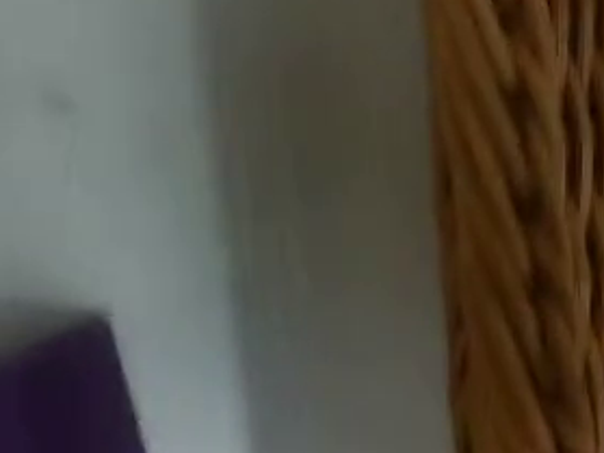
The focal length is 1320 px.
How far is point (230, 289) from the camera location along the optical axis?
226mm

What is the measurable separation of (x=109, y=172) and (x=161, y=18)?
1.08 inches

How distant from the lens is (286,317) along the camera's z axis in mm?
229

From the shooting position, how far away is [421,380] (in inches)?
9.37

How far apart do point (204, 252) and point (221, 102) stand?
0.026m

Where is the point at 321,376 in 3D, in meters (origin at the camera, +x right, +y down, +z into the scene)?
(0.003, 0.026, 0.231)

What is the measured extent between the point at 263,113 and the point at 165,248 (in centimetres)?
2.9

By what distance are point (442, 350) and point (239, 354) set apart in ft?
0.127

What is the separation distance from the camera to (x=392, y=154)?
23.7 cm

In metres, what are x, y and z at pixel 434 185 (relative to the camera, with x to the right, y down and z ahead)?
(0.024, -0.007, 0.237)

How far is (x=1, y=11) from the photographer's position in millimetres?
214

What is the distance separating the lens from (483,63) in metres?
0.196

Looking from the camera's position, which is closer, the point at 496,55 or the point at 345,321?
the point at 496,55

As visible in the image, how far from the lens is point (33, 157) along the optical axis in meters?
0.215

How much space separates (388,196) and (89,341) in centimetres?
5.9

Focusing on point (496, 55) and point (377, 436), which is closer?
point (496, 55)

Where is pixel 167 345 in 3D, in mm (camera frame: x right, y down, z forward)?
(-22, 20, 222)

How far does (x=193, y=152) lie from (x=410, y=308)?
4.8 centimetres

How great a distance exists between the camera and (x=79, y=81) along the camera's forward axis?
0.714 ft

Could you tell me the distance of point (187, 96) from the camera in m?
0.224
